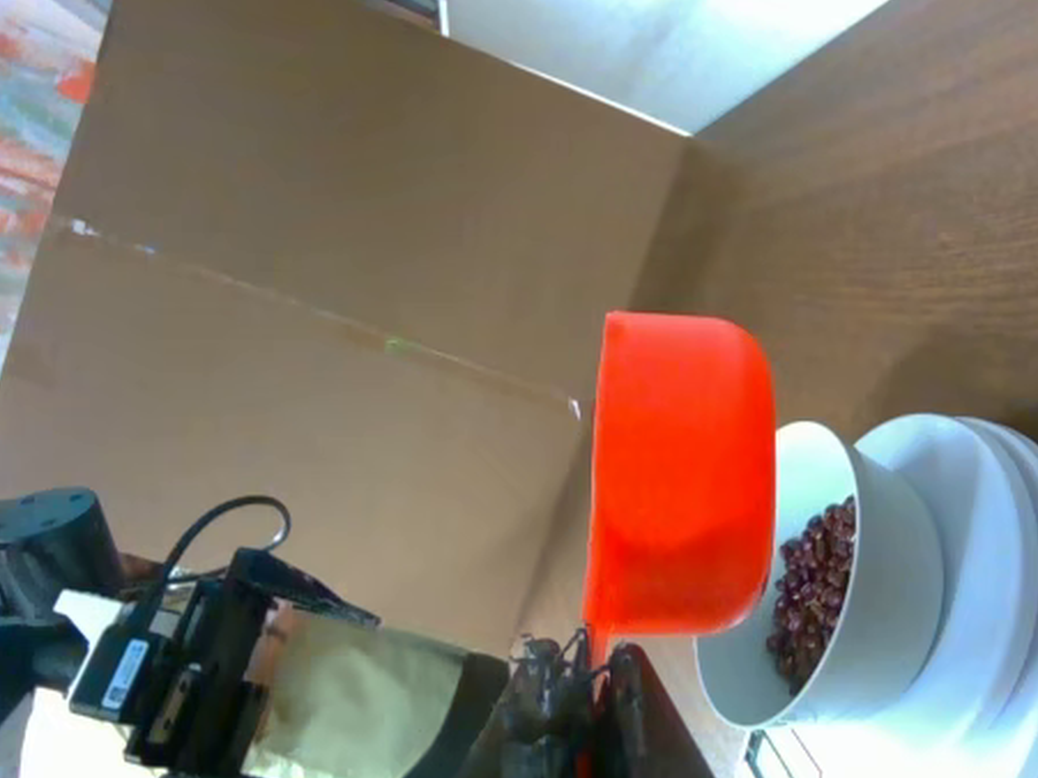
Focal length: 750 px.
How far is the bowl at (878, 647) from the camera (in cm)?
25.7
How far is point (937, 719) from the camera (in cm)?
24.9
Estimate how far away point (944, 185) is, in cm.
41.3
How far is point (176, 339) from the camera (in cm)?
101.2
